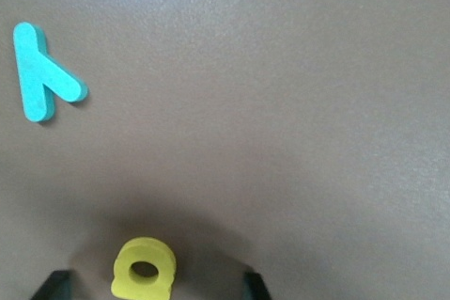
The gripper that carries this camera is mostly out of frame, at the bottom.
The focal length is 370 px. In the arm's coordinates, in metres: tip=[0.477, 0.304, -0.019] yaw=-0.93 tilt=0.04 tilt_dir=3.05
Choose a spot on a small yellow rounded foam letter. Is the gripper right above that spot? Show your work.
Small yellow rounded foam letter: pixel (144, 270)
Going straight down, the gripper lands at: (159, 287)
Error right in the image ≈ -0.005 m
Error up in the image ≈ 0.013 m
Image right, in the arm's axes = (cos(yaw), sin(yaw)) = (cos(-0.93), sin(-0.93)) = (0.598, -0.802)
Image up, in the arm's axes = (-sin(yaw), cos(yaw)) = (0.802, 0.598)
Move = error right × image right + error up × image up = -0.005 × (0.598, -0.802) + 0.013 × (0.802, 0.598) = (0.007, 0.012) m
Target = tip + move = (0.477, 0.304) + (0.007, 0.012) = (0.484, 0.316) m
Length of the move = √(0.007² + 0.012²) = 0.014 m
Lined up (within 0.02 m)? 0.014 < 0.02, so yes
